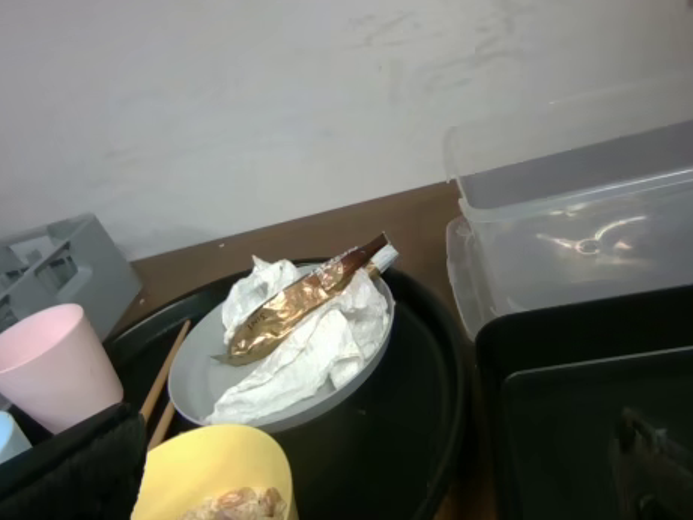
whats the distance gripper tips -> the pink cup located at (42, 362)
(in m) Answer: approx 0.334 metres
If I wanted my jaws lined up with the brown-gold wrapper located at (277, 317), how far would I slide sideways, in m? Answer: I'd say 0.081 metres to the left.
I want to know how far the brown-gold wrapper located at (277, 317) is from the camera. (in m) Answer: Close to 0.398 metres.
Where is the chopstick located at (157, 385) left-right relative to the gripper fingers, and how far, in m? Answer: Something like 0.183 metres to the left.
Does the end effector have to travel left to line up with the pale grey round plate located at (203, 377)? Answer: yes
